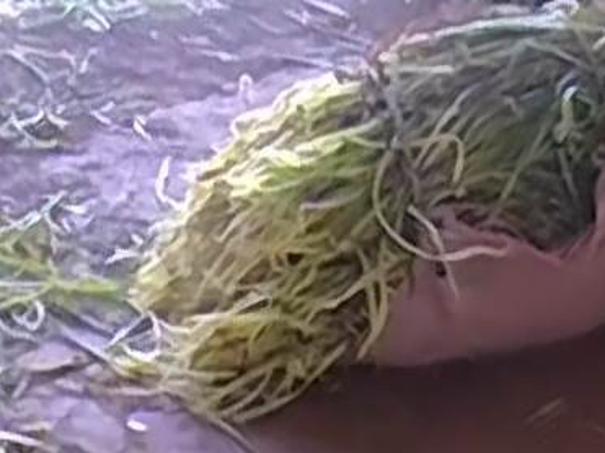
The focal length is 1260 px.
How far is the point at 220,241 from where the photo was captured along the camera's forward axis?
147.2 cm

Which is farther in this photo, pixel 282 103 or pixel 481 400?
pixel 282 103

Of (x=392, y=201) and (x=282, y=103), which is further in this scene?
(x=282, y=103)

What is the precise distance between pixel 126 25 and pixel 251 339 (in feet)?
5.10

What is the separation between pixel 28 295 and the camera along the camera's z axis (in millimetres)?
1593

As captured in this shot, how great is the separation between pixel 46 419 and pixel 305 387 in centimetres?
27.5

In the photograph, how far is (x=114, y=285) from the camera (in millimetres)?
1652

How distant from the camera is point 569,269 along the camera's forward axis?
134.6cm

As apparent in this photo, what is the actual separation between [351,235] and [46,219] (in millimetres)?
661

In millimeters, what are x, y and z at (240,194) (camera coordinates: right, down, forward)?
(-68, -35, 1413)

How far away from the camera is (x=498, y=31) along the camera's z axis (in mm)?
1499

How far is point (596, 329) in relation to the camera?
58.16 inches

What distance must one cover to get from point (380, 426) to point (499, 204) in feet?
0.92

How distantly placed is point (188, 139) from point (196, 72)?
0.43 meters

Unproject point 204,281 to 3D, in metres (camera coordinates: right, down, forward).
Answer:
(-0.111, 0.062, 1.477)

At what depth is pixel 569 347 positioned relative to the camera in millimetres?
1462

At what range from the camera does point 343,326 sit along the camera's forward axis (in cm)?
135.0

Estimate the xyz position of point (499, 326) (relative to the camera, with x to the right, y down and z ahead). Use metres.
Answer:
(0.223, 0.114, 1.416)

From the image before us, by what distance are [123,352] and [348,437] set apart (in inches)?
12.19

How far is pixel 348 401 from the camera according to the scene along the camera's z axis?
4.478 feet
